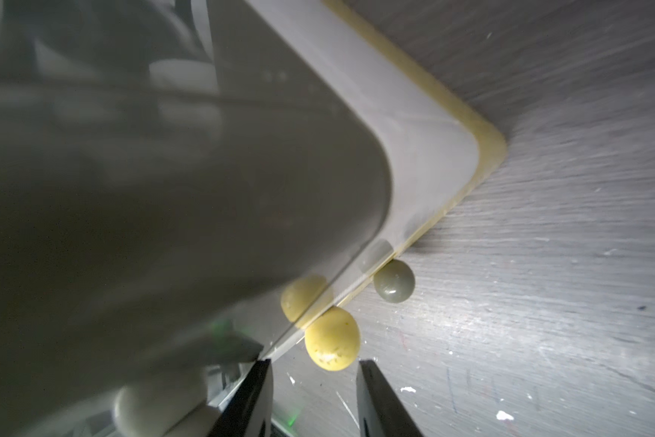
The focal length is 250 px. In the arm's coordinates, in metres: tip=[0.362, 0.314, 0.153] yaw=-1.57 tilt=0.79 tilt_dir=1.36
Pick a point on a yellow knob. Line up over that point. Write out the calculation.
Yellow knob: at (332, 337)
Spot straight below the gripper: (449, 259)
Gap right in the image ≈ -0.014 m
Gap up in the image ≈ -0.007 m
Image right, in the arm's axes = (cos(yaw), sin(yaw)) = (cos(-1.57), sin(-1.57)) = (0.001, -1.000)
Image up, in the arm's axes = (-sin(yaw), cos(yaw)) = (1.000, 0.001)
Move = gap right × image right + gap up × image up = -0.014 × (0.001, -1.000) + (-0.007) × (1.000, 0.001) = (-0.007, 0.014) m
New position = tip + move = (0.362, 0.314) + (-0.007, 0.014) = (0.355, 0.328) m
Length of the move = √((-0.007)² + 0.014²) = 0.016 m
Lined up already (within 0.02 m)? 0.016 < 0.02, so yes
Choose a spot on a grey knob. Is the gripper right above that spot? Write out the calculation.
Grey knob: at (394, 281)
Spot straight below the gripper: (449, 259)
Gap right in the image ≈ -0.020 m
Gap up in the image ≈ -0.007 m
Image right, in the arm's axes = (cos(yaw), sin(yaw)) = (cos(-1.57), sin(-1.57)) = (0.001, -1.000)
Image up, in the arm's axes = (-sin(yaw), cos(yaw)) = (1.000, 0.001)
Move = gap right × image right + gap up × image up = -0.020 × (0.001, -1.000) + (-0.007) × (1.000, 0.001) = (-0.007, 0.020) m
New position = tip + move = (0.362, 0.314) + (-0.007, 0.020) = (0.355, 0.334) m
Length of the move = √((-0.007)² + 0.020²) = 0.021 m
Lined up (within 0.02 m)? 0.021 ≥ 0.02, so no
